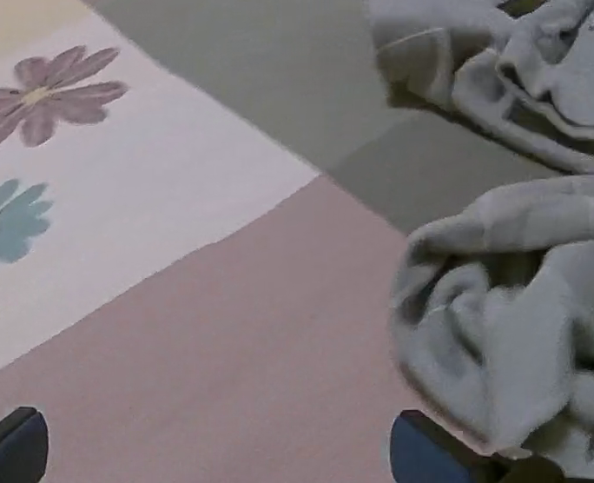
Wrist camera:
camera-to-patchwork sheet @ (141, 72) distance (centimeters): 35.0
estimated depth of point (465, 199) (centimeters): 26.5
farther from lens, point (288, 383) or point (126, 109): point (126, 109)
